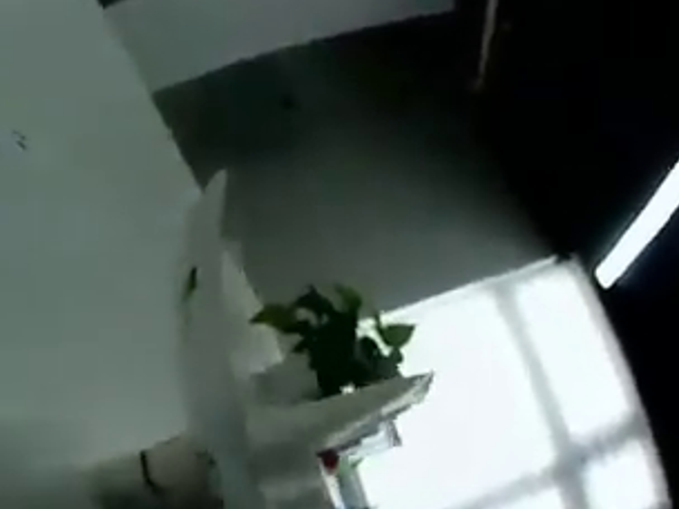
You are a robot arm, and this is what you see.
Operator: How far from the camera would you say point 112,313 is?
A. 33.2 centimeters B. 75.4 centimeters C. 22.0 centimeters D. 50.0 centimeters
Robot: A
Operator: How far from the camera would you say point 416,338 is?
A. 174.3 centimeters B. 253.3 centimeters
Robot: B
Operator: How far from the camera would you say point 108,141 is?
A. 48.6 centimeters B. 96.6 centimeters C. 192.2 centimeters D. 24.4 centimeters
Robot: A
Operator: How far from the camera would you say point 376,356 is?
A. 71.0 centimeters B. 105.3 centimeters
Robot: B
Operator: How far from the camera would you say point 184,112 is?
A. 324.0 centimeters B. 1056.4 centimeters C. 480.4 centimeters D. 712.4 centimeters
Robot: A
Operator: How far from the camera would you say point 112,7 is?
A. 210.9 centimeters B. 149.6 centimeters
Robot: A
